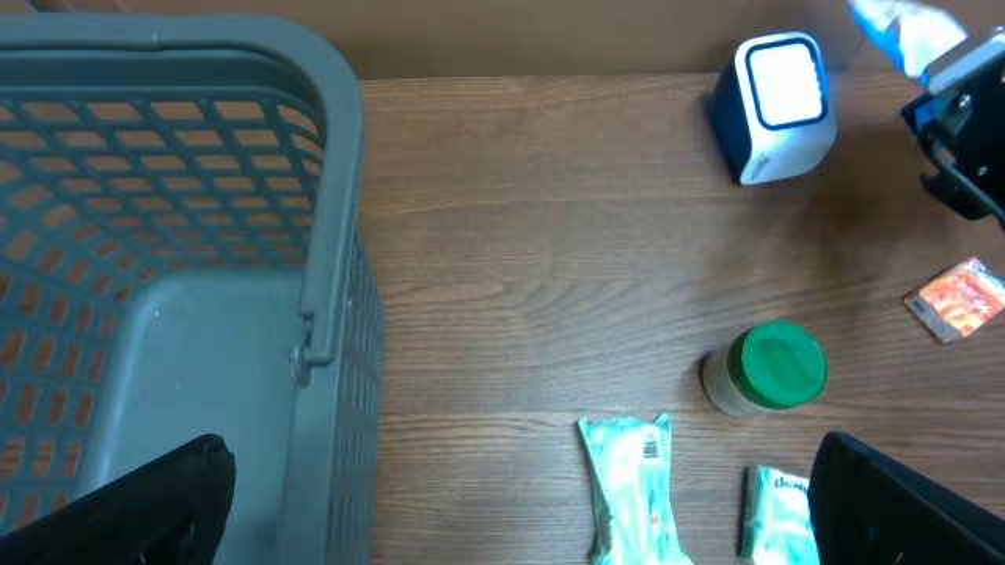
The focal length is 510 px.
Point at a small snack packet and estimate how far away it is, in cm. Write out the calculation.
Pixel: (958, 300)
Edges: (941, 274), (976, 327)
Apparent span = sqrt((976 - 941)^2 + (327 - 274)^2) = 64 px
Physical span: about 5.5 cm
Depth = focal length * physical span / apparent span = 510 * 5.5 / 64 = 43.8 cm
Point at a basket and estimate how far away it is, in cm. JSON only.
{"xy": [193, 314], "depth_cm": 47.8}
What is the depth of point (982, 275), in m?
0.47
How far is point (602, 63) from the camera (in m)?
0.58
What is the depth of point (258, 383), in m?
0.46
